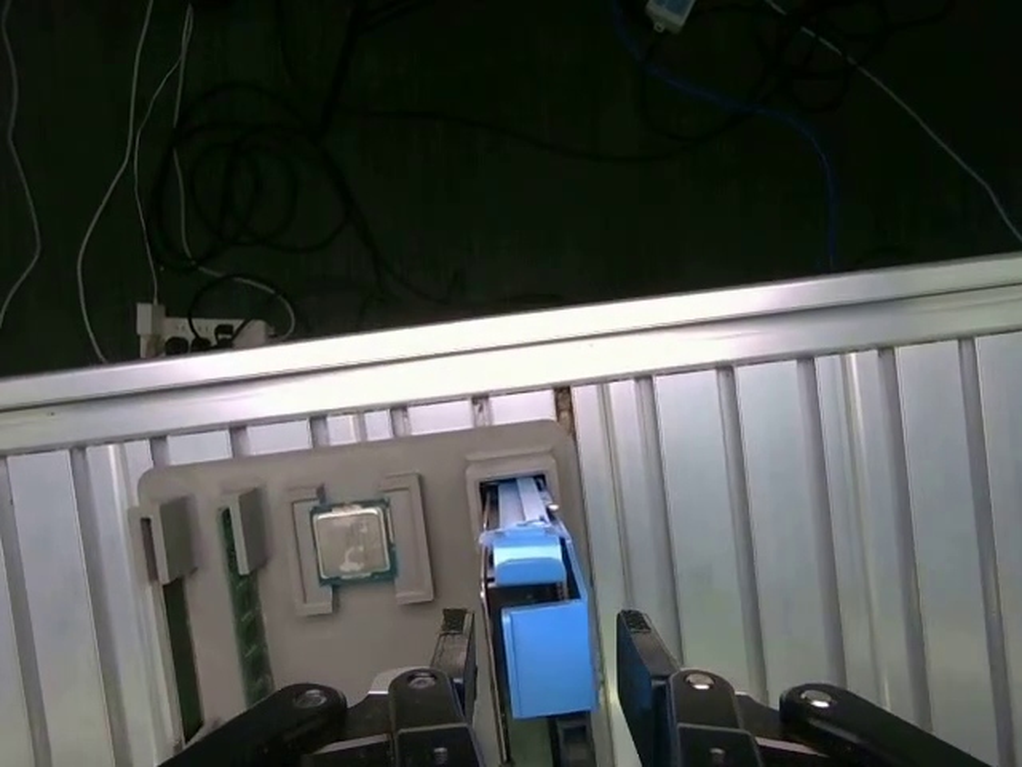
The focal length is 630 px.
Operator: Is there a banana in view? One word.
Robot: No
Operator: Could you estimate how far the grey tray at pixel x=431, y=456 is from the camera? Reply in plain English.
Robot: It's roughly 299 mm from the lens.
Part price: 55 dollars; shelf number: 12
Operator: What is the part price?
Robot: The part price is 55 dollars.
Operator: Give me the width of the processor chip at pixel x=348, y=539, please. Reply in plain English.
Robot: roughly 36 mm
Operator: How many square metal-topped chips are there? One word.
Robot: One
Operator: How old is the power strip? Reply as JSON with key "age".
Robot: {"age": "can't tell from the photo"}
